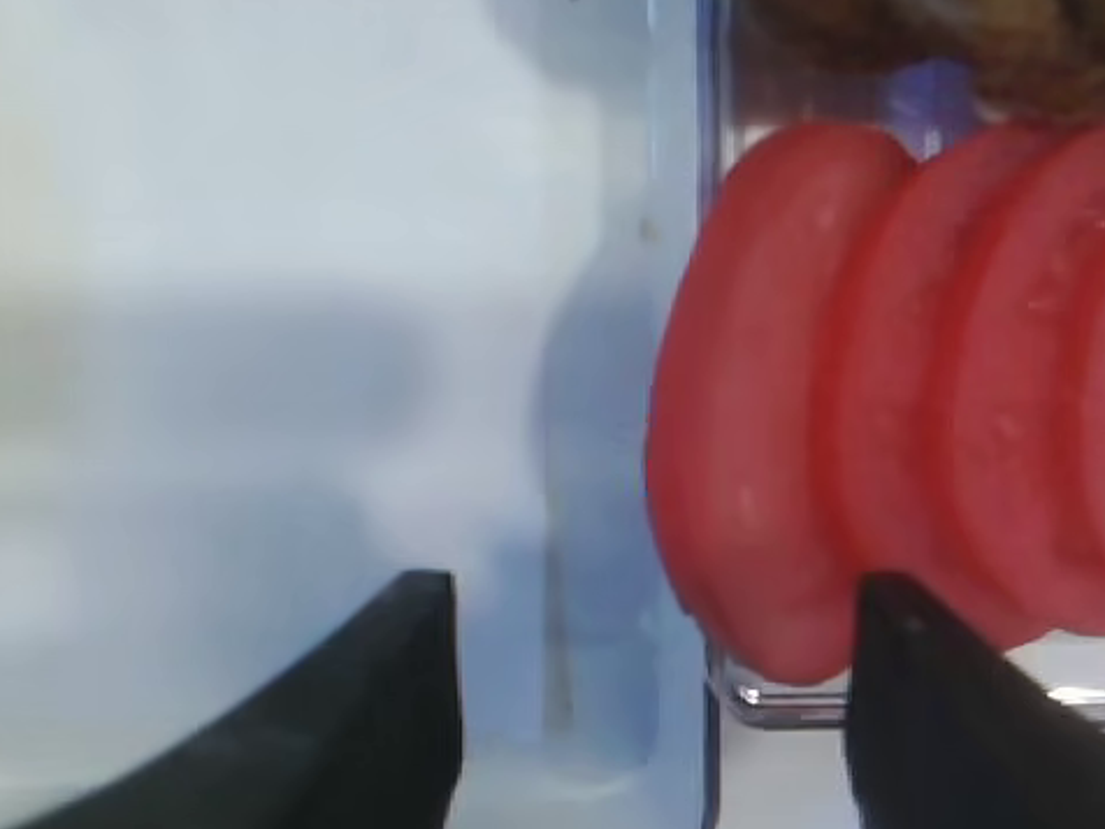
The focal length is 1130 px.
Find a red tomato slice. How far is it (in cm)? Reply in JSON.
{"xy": [757, 570], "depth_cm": 14.9}
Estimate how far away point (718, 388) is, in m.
0.138
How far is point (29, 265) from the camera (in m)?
0.198
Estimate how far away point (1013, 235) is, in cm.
15.9
